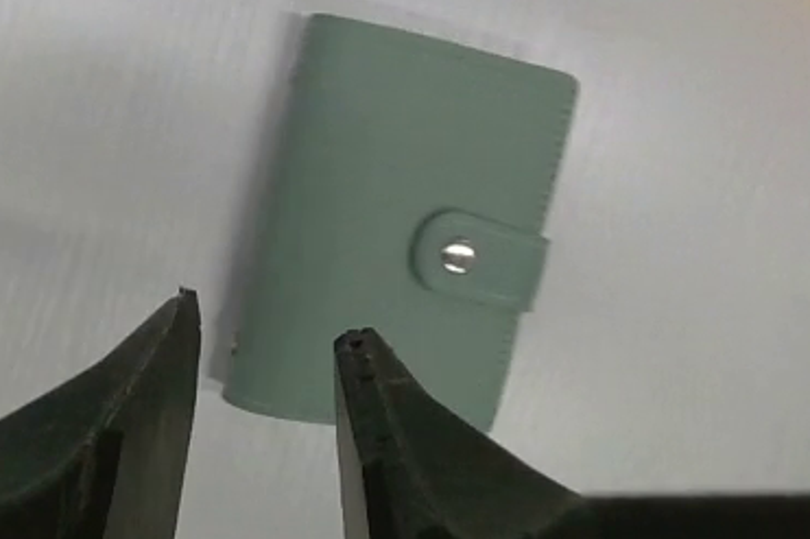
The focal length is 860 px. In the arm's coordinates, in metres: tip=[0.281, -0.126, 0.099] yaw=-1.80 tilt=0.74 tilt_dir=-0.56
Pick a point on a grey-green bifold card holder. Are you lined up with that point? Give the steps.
Grey-green bifold card holder: at (400, 223)
Going straight down, the gripper lands at: (192, 252)
Offset right in the image ≈ 0.053 m
Offset up in the image ≈ 0.008 m
Image right, in the arm's axes = (cos(yaw), sin(yaw)) = (cos(-1.80), sin(-1.80)) = (-0.227, -0.974)
Image up, in the arm's axes = (-sin(yaw), cos(yaw)) = (0.974, -0.227)
Move = offset right * image right + offset up * image up = 0.053 * (-0.227, -0.974) + 0.008 * (0.974, -0.227) = (-0.004, -0.053) m
New position = tip + move = (0.281, -0.126) + (-0.004, -0.053) = (0.277, -0.179) m
Distance to move = sqrt((-0.004)^2 + (-0.053)^2) = 0.053 m
Lined up (within 0.02 m)? 0.053 >= 0.02, so no
